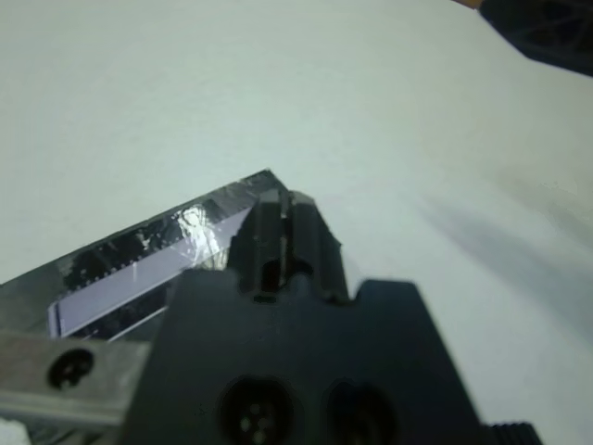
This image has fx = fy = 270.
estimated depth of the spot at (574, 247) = 6.1in
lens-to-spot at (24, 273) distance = 4.2in
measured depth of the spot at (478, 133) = 8.4in
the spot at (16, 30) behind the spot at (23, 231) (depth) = 4.1in
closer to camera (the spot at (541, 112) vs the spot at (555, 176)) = The spot at (555, 176)
